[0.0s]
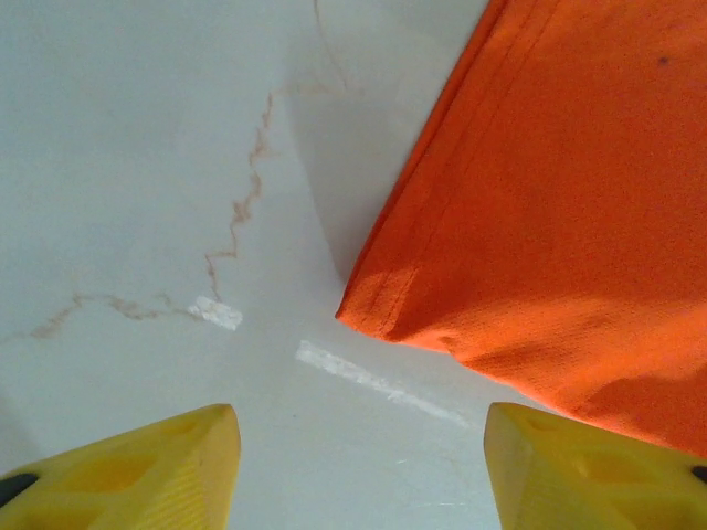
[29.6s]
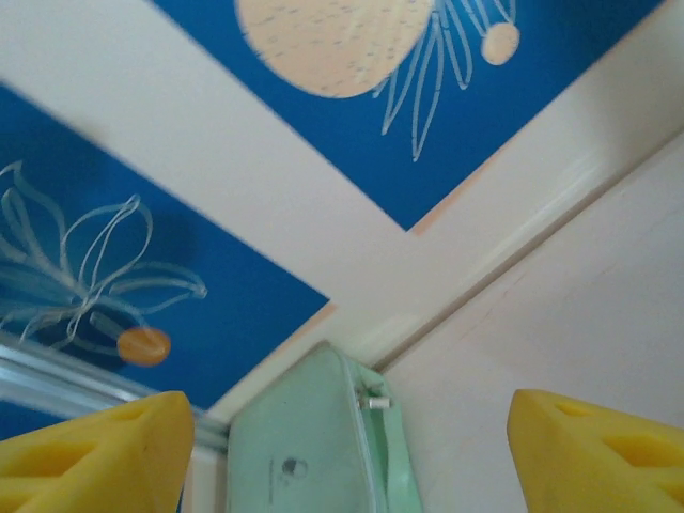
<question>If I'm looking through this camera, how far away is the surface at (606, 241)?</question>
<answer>~44.1cm.</answer>
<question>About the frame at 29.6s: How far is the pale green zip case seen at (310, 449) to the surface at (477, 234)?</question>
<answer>~30.9cm.</answer>
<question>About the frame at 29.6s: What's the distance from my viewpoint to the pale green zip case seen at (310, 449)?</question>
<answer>~46.2cm.</answer>
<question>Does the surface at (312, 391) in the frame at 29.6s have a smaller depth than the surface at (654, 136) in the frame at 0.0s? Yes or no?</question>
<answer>No.</answer>
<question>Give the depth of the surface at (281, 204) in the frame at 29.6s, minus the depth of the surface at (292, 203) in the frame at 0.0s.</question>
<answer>27.7cm.</answer>
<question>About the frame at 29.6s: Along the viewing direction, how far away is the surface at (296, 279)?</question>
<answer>~48.4cm.</answer>
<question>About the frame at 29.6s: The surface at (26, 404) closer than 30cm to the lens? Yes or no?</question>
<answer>No.</answer>
